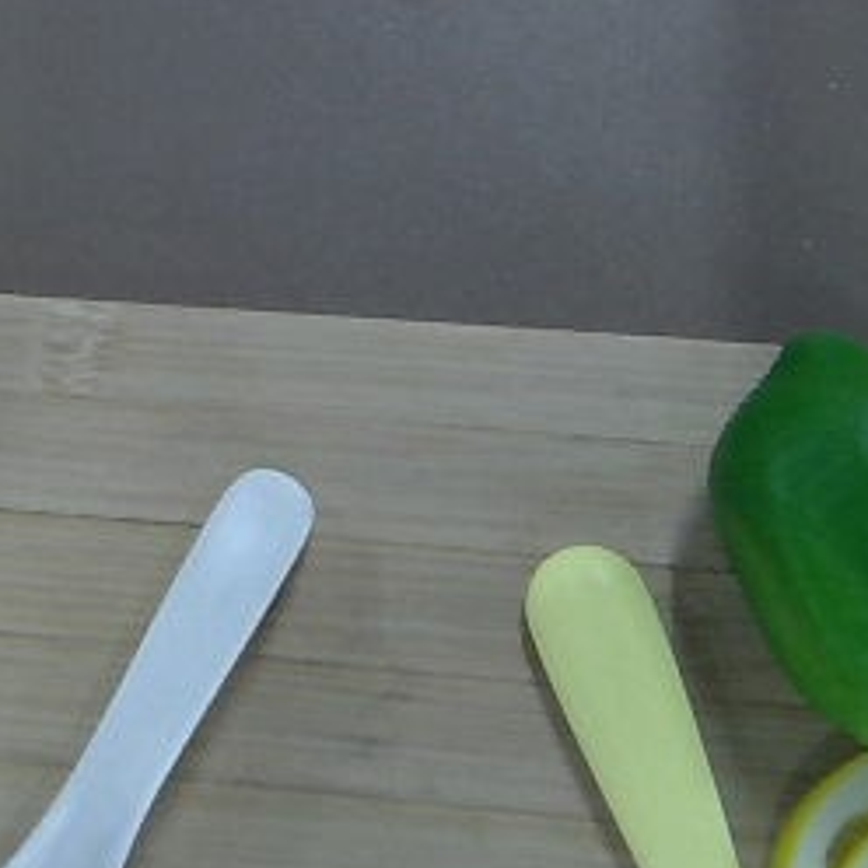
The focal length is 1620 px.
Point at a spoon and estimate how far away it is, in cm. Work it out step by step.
Position in the image: (596, 624)
Edges: (616, 820), (711, 785)
Size in pixels = sqrt((711 - 616)^2 + (820 - 785)^2) = 101 px
Real size ≈ 1.8 cm
Distance = focal length * real size / size in pixels = 1620 * 1.8 / 101 = 28.9 cm
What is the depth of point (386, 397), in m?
0.309
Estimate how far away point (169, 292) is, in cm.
33.3
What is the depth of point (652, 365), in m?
0.306
